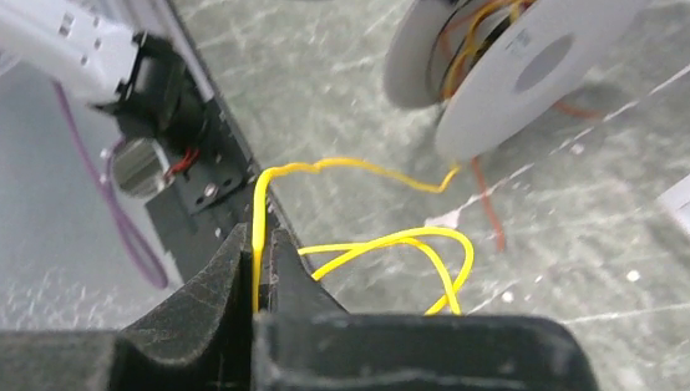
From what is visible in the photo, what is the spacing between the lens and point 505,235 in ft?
1.591

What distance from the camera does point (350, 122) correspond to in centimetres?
55.0

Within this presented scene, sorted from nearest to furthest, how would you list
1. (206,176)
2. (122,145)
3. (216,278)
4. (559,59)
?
(216,278) < (559,59) < (206,176) < (122,145)

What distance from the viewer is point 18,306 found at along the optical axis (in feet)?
1.916

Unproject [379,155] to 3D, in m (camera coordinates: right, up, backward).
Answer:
(0.032, 0.040, -0.533)

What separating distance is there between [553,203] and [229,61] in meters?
0.371

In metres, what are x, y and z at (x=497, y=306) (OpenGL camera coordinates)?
(0.125, -0.092, -0.471)

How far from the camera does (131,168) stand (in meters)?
0.590

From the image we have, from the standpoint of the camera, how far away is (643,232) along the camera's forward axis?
46.1 centimetres

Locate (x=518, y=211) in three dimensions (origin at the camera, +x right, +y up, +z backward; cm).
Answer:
(14.8, -1.3, -48.8)

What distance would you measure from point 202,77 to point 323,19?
154mm

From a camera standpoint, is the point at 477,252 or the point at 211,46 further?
the point at 211,46

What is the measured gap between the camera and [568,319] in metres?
0.456

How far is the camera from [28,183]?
2.066 ft

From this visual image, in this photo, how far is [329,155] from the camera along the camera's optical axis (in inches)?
21.50

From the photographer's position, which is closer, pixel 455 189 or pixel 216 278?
pixel 216 278

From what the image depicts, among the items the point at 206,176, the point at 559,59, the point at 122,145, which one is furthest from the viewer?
the point at 122,145

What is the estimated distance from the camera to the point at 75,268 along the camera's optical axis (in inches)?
22.79

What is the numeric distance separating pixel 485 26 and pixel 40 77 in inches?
22.98

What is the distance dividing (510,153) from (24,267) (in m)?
0.544

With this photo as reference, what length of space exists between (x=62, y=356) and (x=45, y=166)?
694 millimetres

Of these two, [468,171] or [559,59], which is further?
[468,171]

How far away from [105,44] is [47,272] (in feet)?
1.003
